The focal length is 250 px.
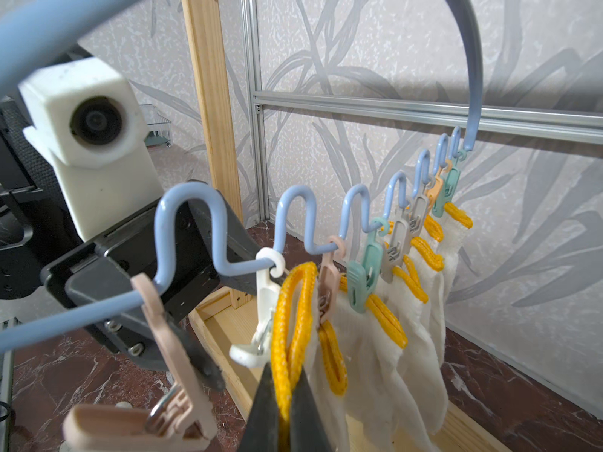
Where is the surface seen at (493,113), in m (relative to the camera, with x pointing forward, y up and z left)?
(0.394, 0.152, -0.276)

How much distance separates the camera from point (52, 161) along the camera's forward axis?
0.329 ft

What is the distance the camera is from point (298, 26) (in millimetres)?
615

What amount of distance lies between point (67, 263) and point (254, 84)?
763 mm

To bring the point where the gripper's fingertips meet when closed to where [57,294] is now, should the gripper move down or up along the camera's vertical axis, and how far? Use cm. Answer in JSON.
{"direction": "up", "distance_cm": 1.9}

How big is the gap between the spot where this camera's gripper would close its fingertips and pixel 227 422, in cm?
40.3

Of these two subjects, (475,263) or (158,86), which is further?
(158,86)

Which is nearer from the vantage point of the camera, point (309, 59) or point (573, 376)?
point (573, 376)

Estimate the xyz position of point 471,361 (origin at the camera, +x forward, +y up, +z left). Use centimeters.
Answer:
(49.8, -23.4, -31.4)

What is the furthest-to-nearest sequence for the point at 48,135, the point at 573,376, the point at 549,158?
the point at 573,376 → the point at 549,158 → the point at 48,135

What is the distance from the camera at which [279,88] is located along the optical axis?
2.370ft

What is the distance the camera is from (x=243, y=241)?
138mm

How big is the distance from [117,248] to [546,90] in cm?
53.5

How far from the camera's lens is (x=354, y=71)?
559 mm

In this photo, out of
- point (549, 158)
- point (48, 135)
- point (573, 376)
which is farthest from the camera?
point (573, 376)

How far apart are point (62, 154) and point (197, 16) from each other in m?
0.345

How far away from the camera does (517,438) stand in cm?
40.2

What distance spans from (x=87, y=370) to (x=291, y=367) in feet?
1.934

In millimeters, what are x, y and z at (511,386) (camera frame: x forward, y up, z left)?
(463, -256, -356)

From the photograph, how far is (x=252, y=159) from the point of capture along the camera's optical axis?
86.6cm

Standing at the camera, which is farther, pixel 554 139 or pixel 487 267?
pixel 487 267

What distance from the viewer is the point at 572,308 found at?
1.448 feet

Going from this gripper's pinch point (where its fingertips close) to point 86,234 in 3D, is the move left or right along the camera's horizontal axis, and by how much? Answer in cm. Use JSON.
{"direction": "left", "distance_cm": 10.7}

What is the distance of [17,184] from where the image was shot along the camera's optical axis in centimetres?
15.8

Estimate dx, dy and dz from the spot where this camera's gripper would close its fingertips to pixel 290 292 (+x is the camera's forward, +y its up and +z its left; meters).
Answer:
(0.007, 0.027, -0.002)

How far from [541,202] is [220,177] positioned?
51.4cm

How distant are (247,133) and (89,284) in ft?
2.550
